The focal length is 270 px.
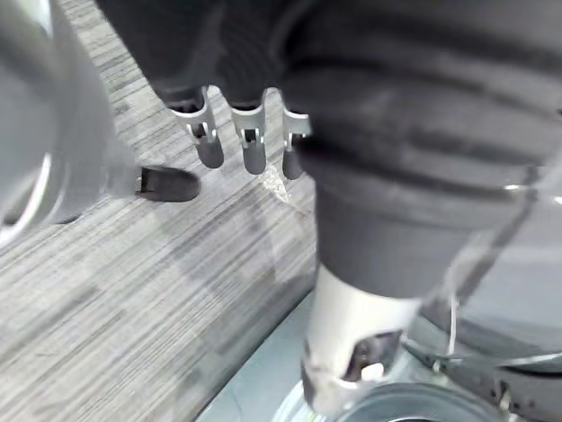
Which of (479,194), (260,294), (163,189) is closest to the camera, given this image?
(479,194)

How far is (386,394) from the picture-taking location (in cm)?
41.8

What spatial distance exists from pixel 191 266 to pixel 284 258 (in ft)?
0.735

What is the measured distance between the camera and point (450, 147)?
4.7 centimetres

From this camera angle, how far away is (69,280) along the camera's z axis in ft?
1.613

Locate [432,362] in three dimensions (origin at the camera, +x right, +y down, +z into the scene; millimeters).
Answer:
(200, 200, 351)

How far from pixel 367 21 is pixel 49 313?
643 mm

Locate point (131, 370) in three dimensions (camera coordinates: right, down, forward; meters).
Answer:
(-0.298, 0.319, 0.541)

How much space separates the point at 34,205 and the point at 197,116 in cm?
14.2

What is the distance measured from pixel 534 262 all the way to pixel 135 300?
60.3cm

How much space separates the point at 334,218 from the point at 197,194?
1.787 feet

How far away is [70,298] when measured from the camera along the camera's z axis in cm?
49.3

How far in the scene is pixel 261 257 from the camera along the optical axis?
65.1 centimetres

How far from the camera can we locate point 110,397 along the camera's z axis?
52.7 centimetres

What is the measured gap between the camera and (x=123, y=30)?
58 mm

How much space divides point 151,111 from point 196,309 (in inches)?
16.36

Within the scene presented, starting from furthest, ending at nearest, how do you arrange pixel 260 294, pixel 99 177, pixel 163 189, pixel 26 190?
pixel 260 294 > pixel 163 189 > pixel 99 177 > pixel 26 190

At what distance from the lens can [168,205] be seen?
1.827 feet

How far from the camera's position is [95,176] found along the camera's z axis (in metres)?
0.264

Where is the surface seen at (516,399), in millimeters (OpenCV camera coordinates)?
(257, 205, 282)

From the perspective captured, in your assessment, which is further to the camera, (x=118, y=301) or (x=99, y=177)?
(x=118, y=301)

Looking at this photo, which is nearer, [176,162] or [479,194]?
[479,194]
